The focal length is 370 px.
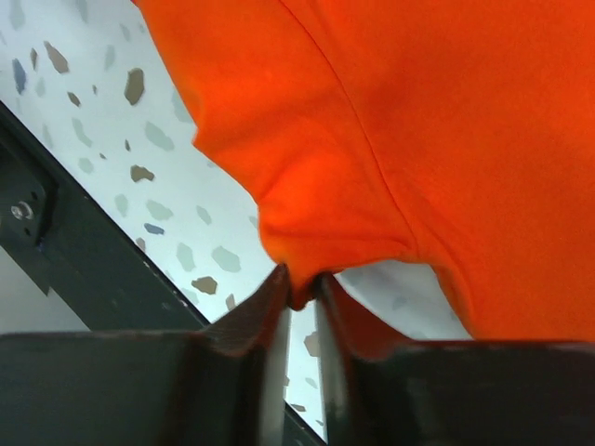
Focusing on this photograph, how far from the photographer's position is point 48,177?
0.800 ft

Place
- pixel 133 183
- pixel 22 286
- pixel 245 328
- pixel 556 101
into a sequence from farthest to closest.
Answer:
pixel 22 286
pixel 133 183
pixel 556 101
pixel 245 328

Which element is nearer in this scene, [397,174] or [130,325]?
[397,174]

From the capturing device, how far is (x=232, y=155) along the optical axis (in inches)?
5.99

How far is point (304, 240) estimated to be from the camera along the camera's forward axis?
14.1 cm

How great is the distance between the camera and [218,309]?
0.718 feet

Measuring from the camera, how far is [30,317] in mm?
344

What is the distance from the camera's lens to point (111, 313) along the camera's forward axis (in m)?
0.27

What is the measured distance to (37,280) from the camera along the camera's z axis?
0.30 meters

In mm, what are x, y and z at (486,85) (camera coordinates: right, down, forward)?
(57, -45, 115)

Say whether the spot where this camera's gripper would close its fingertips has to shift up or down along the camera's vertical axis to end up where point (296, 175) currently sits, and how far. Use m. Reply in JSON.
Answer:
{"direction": "up", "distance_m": 0.039}

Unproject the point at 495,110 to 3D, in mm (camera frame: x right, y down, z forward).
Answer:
(61, -38, 116)

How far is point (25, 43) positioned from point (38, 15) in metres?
0.02

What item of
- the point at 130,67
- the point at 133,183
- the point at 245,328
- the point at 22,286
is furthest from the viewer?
the point at 22,286

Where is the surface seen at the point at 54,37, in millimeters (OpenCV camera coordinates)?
(-139, -106, 200)

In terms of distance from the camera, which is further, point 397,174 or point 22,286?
point 22,286

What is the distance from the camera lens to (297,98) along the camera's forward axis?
13.3cm

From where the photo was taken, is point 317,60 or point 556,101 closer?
point 556,101

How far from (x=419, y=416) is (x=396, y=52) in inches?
4.67

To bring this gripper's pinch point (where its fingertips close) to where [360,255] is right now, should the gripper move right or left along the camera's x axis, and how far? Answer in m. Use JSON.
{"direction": "right", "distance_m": 0.022}

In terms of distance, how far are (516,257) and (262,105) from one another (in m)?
0.11

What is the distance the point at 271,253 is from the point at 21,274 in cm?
29.3

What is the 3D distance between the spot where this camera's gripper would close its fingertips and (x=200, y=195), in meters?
0.08

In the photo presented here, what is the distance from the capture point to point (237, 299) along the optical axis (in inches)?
8.18

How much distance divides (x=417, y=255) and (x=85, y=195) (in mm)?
214

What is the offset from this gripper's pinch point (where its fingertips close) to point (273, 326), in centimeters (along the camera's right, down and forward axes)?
(-0.6, 0.5, -6.5)

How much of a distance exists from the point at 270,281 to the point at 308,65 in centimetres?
7.7
